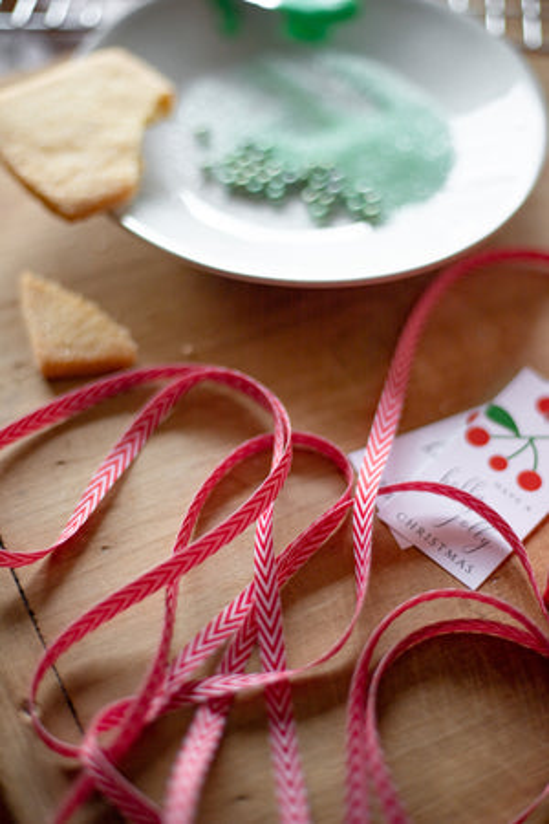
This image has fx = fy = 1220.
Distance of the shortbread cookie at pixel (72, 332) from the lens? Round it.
Maybe 38 centimetres.
